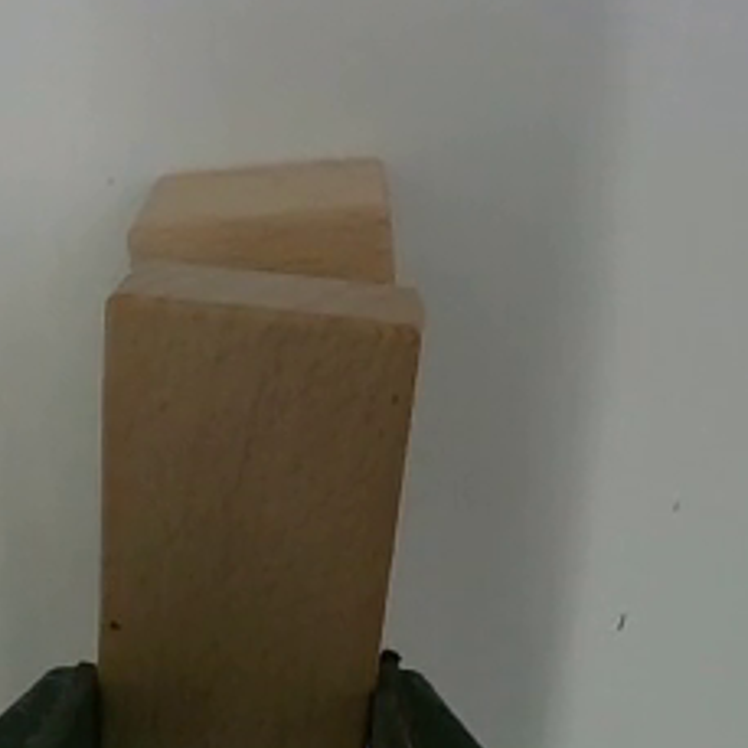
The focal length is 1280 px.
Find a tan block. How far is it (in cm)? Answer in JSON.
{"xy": [276, 220], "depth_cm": 14.0}
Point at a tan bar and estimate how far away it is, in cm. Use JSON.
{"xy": [256, 540], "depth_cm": 12.8}
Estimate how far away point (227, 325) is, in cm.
11.7
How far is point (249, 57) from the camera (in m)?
0.160
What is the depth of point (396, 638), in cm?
19.8
